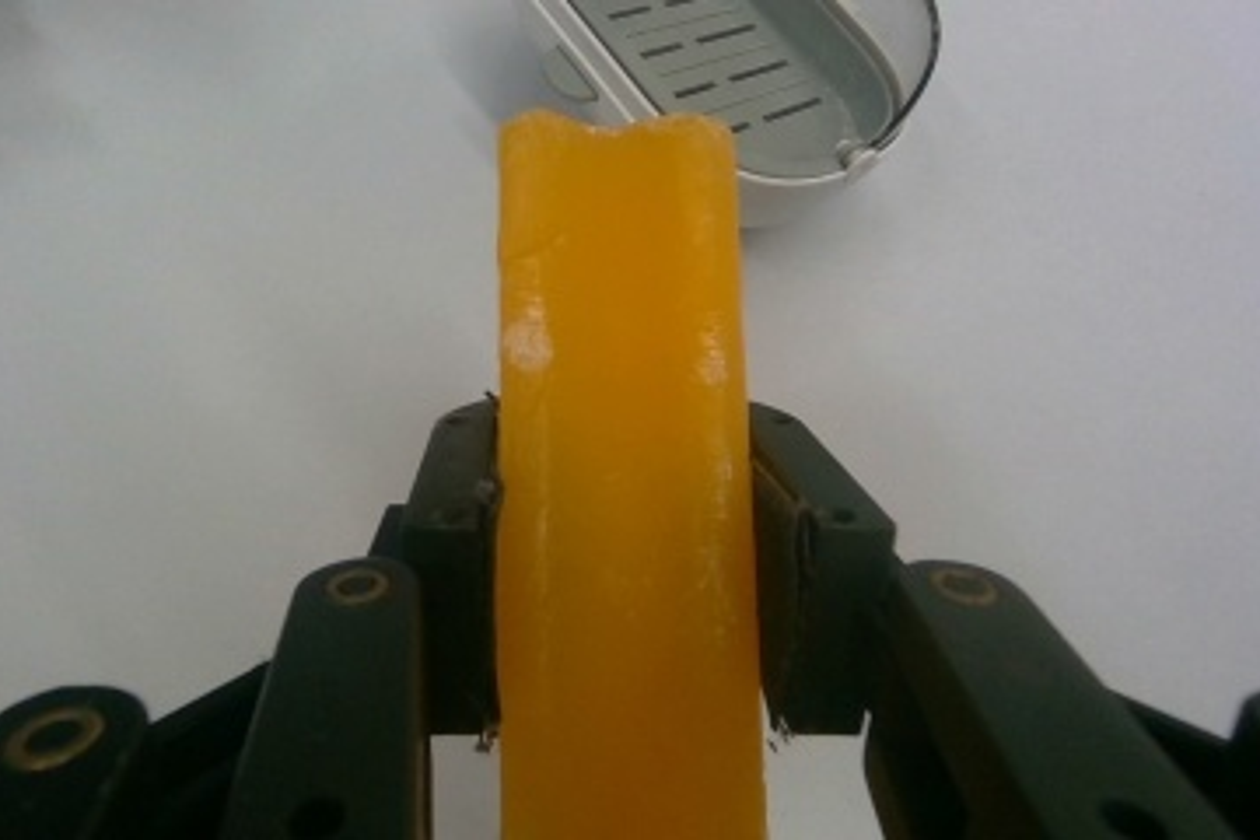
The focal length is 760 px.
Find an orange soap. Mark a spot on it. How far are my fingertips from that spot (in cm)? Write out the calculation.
Where the fingertips would meet: at (608, 463), depth ≈ 11.2 cm
Orange soap: at (628, 659), depth ≈ 8.2 cm
Forward = object depth - fingertip depth = 8.2 - 11.2 = -3.0 cm
Right of the fingertips ≈ 0.0 cm
Down from the fingertips ≈ 1.9 cm
Total distance = √(forward² + right² + down²) = √((-3.0)² + 0.0² + 1.9²) = 3.6 cm
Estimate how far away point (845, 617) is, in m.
0.075
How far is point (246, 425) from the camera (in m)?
0.224
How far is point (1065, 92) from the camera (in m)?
0.259
